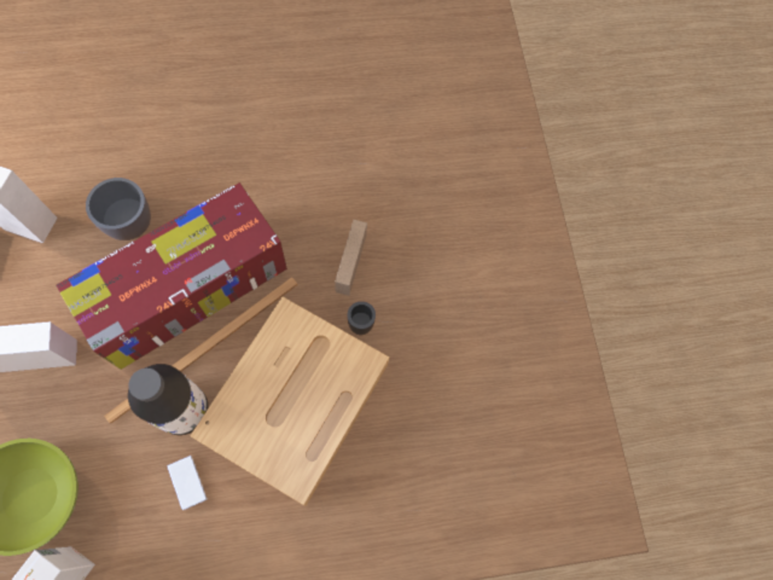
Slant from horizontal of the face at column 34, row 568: 0°
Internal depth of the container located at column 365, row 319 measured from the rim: 30 mm
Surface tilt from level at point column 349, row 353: 0°
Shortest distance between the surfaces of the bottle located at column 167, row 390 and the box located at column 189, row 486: 26 mm
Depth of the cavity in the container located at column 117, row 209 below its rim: 42 mm
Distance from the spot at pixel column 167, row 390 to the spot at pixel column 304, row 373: 168 mm
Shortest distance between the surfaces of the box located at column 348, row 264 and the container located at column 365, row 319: 22 mm
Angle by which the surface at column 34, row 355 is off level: 88°
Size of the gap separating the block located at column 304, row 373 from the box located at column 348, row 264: 48 mm
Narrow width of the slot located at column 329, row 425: 15 mm
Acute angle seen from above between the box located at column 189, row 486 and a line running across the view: 65°
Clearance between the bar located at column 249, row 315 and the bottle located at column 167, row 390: 8 mm
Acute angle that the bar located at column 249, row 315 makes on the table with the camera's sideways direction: 40°
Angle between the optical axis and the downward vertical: 20°
